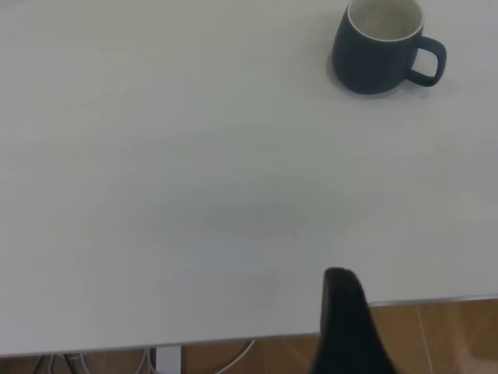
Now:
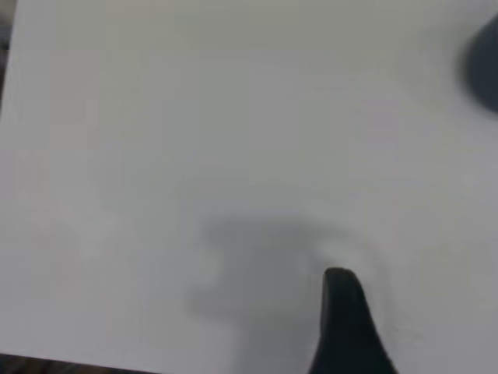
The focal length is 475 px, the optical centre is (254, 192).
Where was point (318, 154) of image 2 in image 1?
[231, 125]
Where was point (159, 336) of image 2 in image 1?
[102, 295]
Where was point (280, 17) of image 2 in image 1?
[185, 36]
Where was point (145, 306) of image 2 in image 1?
[86, 270]
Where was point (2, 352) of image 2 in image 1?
out of view
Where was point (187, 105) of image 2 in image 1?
[114, 103]
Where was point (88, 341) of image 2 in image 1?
[29, 313]
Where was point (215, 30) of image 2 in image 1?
[133, 50]
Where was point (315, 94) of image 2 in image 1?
[221, 83]
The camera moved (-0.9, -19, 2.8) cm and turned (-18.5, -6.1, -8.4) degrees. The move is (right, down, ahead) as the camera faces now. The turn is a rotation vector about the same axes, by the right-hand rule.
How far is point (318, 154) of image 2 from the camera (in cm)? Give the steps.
In image 1: (231, 125)
Lens distortion: small
Without the rotation = (231, 125) rotated by (18.5, 6.1, 8.4) degrees = (305, -44)
Shift in y = -44 - 154 = -198 px
Pixels from centre = -44 - 192 = -236 px
Depth = (focal length · move down - pixels from centre · move ahead) / shift = (475 · (-19) - (-236) · 2.8) / (-198) = (-9025 - (-660.8)) / (-198) = -8364.2 / (-198) = 42.2 cm
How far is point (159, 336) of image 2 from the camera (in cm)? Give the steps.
In image 1: (102, 295)
Lens distortion: small
Without the rotation = (102, 295) rotated by (18.5, 6.1, 8.4) degrees = (156, 121)
Shift in y = 121 - 336 = -215 px
Pixels from centre = 121 - 192 = -71 px
Depth = (focal length · move down - pixels from centre · move ahead) / shift = (475 · (-19) - (-71) · 2.8) / (-215) = (-9025 - (-198.8)) / (-215) = -8826.2 / (-215) = 41.1 cm
